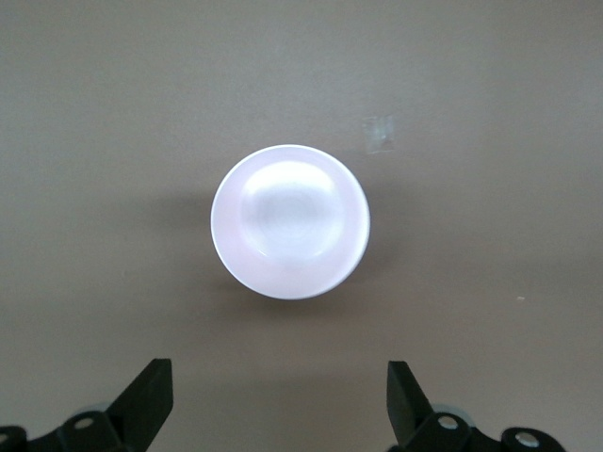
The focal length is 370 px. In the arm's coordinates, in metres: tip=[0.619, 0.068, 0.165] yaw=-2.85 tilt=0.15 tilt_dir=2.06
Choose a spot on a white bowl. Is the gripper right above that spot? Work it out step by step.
White bowl: pixel (292, 218)
Going straight down, the gripper lands at: (287, 254)
Error right in the picture ≈ 0.006 m
Error up in the picture ≈ 0.033 m
Picture right, in the arm's axes = (cos(yaw), sin(yaw)) = (cos(-2.85), sin(-2.85)) = (-0.958, -0.287)
Picture up, in the arm's axes = (-sin(yaw), cos(yaw)) = (0.287, -0.958)
Move = error right * picture right + error up * picture up = 0.006 * (-0.958, -0.287) + 0.033 * (0.287, -0.958) = (0.004, -0.033) m
New position = tip + move = (0.619, 0.068) + (0.004, -0.033) = (0.623, 0.035) m
Distance to move = sqrt(0.004^2 + (-0.033)^2) = 0.033 m
Lined up (within 0.02 m)? 0.033 >= 0.02, so no
